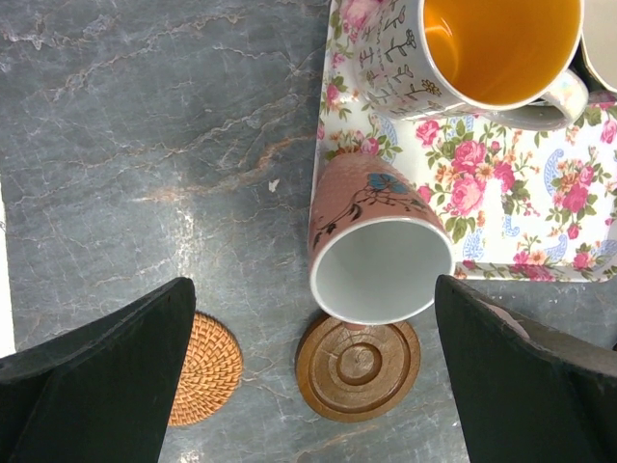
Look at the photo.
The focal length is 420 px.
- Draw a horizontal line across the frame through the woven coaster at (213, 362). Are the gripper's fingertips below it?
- no
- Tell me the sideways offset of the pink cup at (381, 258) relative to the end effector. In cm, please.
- 4.2 cm right
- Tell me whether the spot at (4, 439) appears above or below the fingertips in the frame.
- below
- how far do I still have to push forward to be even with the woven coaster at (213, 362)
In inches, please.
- around 2.0 in
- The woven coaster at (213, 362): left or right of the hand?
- left
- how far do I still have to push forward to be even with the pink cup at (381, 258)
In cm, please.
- around 7.2 cm
